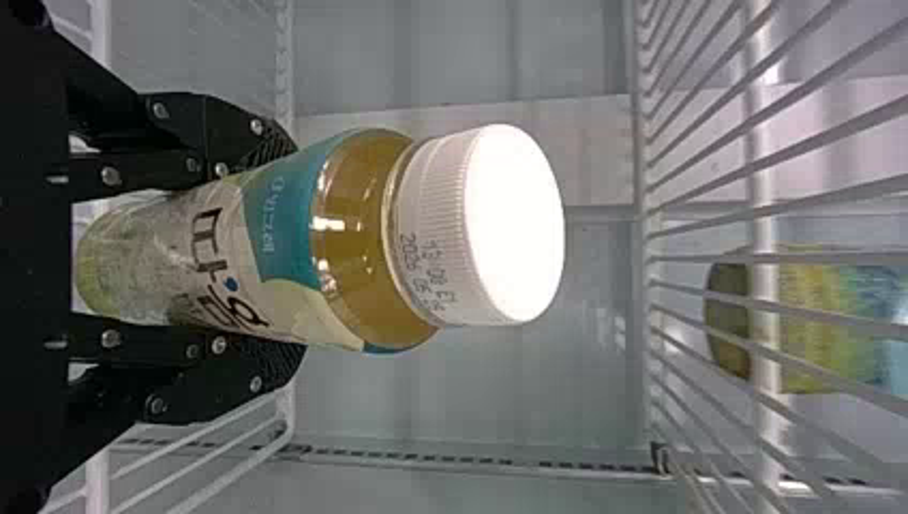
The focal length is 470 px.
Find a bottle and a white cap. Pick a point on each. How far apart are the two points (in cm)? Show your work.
Bottle: pixel (365, 245), depth ≈ 9.4 cm
White cap: pixel (478, 225), depth ≈ 8.3 cm
Gap across the image ≈ 2.3 cm
Depth gap = 9.4 - 8.3 = 1.1 cm
Distance = √(gap across the image² + depth gap²) = √(2.3² + 1.1²) = 2.5 cm
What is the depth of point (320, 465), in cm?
34.1
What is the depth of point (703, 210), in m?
0.341
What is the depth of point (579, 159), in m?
0.351
